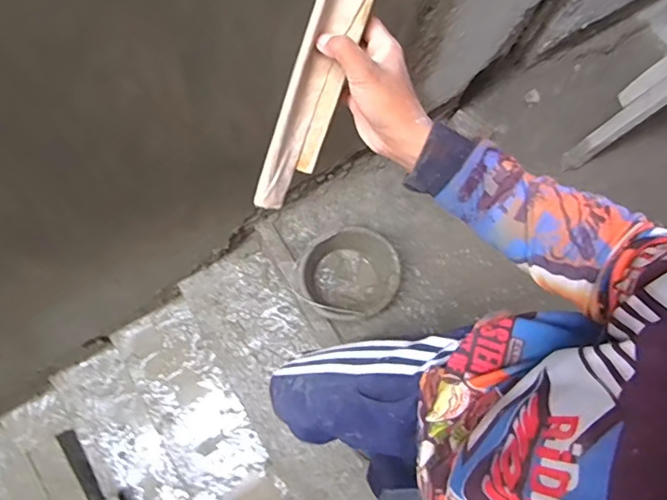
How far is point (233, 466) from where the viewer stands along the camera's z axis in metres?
1.648

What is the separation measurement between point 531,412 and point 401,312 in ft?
3.835

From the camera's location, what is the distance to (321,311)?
4.242ft

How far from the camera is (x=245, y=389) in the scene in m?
1.545

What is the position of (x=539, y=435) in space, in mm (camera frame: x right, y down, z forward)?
(114, 103, 290)

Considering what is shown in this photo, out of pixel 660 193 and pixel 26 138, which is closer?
pixel 26 138

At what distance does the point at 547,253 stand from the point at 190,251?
111.7 centimetres

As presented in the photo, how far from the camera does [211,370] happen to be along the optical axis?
1.707 metres

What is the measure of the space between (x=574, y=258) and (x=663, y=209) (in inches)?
66.69

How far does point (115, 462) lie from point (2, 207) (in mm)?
1327

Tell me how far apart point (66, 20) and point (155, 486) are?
1683 mm

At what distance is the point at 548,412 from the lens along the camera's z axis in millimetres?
292

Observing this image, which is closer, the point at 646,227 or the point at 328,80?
the point at 646,227

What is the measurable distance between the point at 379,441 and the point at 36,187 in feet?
2.099

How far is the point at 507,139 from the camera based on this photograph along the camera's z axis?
161.5 cm

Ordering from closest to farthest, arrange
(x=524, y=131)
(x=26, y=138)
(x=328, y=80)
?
1. (x=328, y=80)
2. (x=26, y=138)
3. (x=524, y=131)

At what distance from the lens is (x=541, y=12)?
136.3 centimetres

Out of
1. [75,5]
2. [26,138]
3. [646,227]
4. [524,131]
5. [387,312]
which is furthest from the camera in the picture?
[524,131]

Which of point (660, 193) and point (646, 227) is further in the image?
point (660, 193)

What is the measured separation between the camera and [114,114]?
28.52 inches

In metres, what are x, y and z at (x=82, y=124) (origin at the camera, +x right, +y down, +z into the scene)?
(-0.347, -0.173, 0.703)

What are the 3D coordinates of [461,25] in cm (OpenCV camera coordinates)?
(25.5, -44.6, 103.7)

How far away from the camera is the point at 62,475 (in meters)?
1.729
